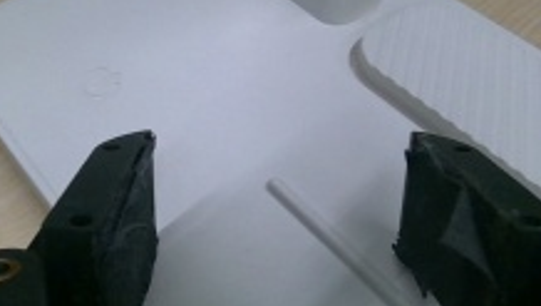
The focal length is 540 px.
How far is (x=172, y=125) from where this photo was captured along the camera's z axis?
0.123m

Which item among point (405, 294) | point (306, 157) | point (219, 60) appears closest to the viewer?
point (405, 294)

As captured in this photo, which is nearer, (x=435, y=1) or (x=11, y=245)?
(x=11, y=245)

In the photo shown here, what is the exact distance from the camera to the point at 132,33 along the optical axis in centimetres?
14.2

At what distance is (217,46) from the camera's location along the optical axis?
14.1 centimetres

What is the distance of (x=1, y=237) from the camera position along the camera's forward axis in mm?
119

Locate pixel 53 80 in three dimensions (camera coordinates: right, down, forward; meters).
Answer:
(-0.054, -0.018, 0.130)

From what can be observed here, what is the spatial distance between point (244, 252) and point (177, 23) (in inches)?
2.73

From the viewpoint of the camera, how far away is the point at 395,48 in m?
0.137

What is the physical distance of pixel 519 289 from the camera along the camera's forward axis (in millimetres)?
69

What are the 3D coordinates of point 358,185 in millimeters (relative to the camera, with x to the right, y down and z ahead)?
(17, 6, 105)

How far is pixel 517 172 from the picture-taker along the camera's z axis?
11.8 cm

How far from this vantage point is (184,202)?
0.109 meters

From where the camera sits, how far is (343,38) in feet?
0.474

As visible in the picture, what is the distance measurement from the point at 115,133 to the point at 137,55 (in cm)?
2.7

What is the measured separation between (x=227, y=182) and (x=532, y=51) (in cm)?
8.8

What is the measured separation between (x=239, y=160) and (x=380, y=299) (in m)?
0.045

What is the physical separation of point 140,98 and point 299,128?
0.128 feet

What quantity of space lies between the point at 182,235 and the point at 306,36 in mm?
71

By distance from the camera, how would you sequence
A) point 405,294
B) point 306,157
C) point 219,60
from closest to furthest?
point 405,294, point 306,157, point 219,60

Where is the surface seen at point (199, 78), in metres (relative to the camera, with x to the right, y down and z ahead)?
(-0.018, -0.019, 0.134)

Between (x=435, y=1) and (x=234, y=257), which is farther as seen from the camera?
(x=435, y=1)

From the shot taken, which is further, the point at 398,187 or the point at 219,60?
the point at 219,60
